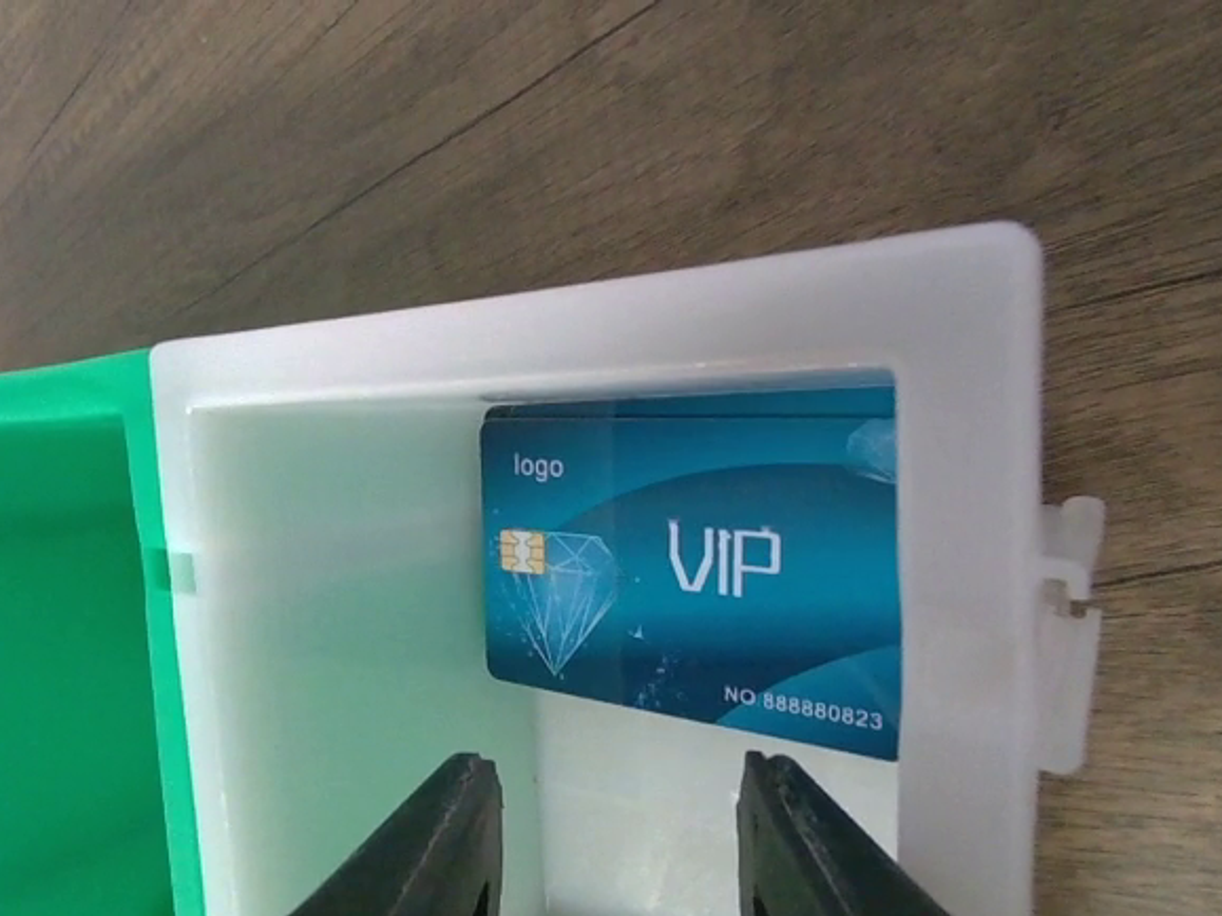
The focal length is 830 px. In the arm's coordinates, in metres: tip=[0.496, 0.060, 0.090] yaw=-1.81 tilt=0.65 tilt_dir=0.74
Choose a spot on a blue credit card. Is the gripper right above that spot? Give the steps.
Blue credit card: pixel (693, 564)
Where the gripper would land: (788, 686)
Gap right in the picture ≈ -0.017 m
Gap up in the picture ≈ 0.020 m
Picture right, in the arm's axes = (cos(yaw), sin(yaw)) = (cos(-1.81), sin(-1.81)) = (-0.237, -0.972)
Picture up, in the arm's axes = (-sin(yaw), cos(yaw)) = (0.972, -0.237)
Move = gap right · picture right + gap up · picture up = -0.017 · (-0.237, -0.972) + 0.020 · (0.972, -0.237) = (0.023, 0.012) m
Goal = tip + move = (0.496, 0.060) + (0.023, 0.012) = (0.519, 0.072) m
Length of the move = √(0.023² + 0.012²) = 0.026 m
Lined up (within 0.02 m)? 0.026 ≥ 0.02, so no
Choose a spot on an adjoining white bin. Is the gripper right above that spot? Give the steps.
Adjoining white bin: pixel (313, 442)
Where the gripper would land: (788, 686)
Gap right in the picture ≈ -0.068 m
Gap up in the picture ≈ 0.041 m
Picture right, in the arm's axes = (cos(yaw), sin(yaw)) = (cos(-1.81), sin(-1.81)) = (-0.237, -0.972)
Picture up, in the arm's axes = (-sin(yaw), cos(yaw)) = (0.972, -0.237)
Move = gap right · picture right + gap up · picture up = -0.068 · (-0.237, -0.972) + 0.041 · (0.972, -0.237) = (0.056, 0.056) m
Goal = tip + move = (0.496, 0.060) + (0.056, 0.056) = (0.552, 0.116) m
Length of the move = √(0.056² + 0.056²) = 0.079 m
Lined up (within 0.02 m)? 0.079 ≥ 0.02, so no
